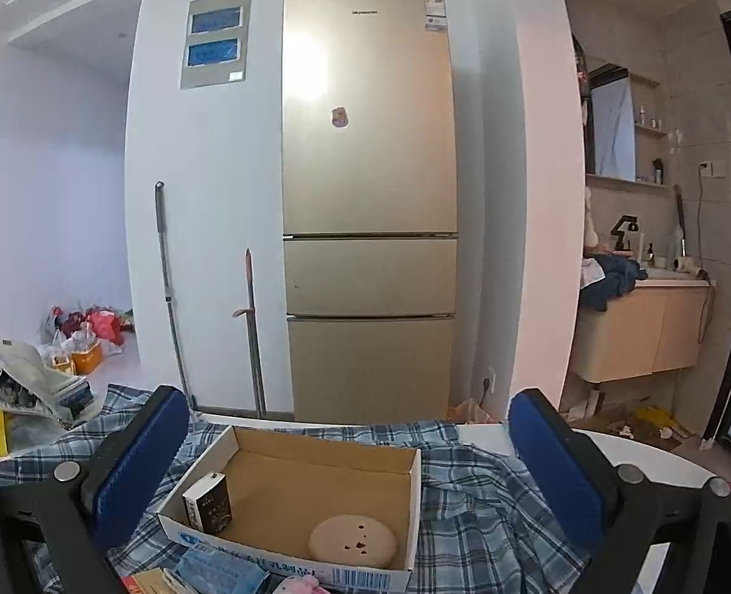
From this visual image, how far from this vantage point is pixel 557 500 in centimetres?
7.5

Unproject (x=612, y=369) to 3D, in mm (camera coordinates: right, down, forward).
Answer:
(1000, 303, 1295)

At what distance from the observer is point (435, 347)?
3.852 ft

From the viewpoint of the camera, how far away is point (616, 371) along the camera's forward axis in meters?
1.299

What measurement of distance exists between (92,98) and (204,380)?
2727 millimetres

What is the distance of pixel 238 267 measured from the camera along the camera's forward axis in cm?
163.9

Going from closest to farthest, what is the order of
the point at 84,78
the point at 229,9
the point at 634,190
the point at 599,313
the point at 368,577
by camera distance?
the point at 368,577, the point at 599,313, the point at 229,9, the point at 634,190, the point at 84,78

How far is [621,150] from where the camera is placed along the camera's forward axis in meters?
1.532

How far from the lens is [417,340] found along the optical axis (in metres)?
1.169

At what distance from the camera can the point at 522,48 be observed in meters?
1.030

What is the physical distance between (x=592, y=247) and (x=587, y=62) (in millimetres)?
992

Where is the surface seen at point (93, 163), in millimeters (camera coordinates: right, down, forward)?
(-2355, -1138, 2559)

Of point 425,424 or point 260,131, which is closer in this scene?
point 425,424

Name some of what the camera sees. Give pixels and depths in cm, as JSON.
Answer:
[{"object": "small black-and-white box", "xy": [209, 503], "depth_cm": 29.8}, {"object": "blue face mask", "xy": [221, 571], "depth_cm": 24.2}, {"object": "open cardboard box", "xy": [285, 468], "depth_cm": 43.1}, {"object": "blue plaid cloth", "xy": [478, 543], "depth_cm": 30.8}]

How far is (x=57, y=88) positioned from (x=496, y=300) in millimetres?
3456

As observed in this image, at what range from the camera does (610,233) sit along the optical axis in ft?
5.153

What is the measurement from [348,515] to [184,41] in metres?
1.964
